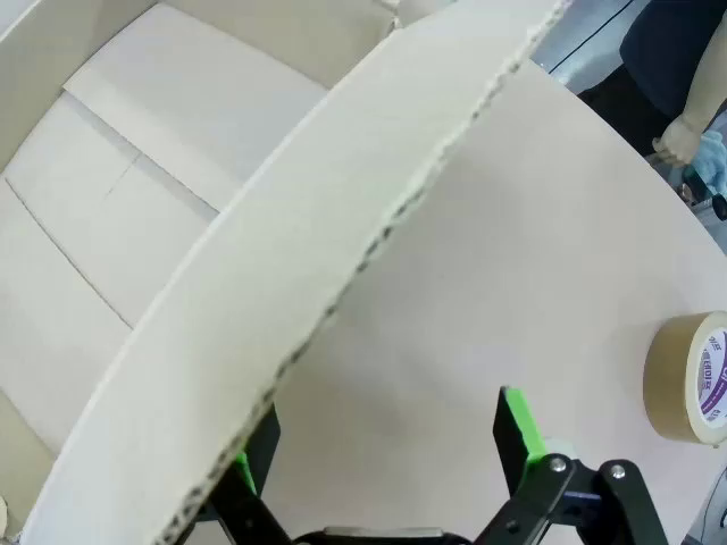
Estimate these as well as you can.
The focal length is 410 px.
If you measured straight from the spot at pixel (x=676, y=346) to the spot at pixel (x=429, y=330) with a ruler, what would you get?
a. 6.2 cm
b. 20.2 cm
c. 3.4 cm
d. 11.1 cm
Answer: b
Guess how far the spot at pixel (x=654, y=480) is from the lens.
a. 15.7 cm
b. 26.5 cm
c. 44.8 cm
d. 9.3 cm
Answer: b
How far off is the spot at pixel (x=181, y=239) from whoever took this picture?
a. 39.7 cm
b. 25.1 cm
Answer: b
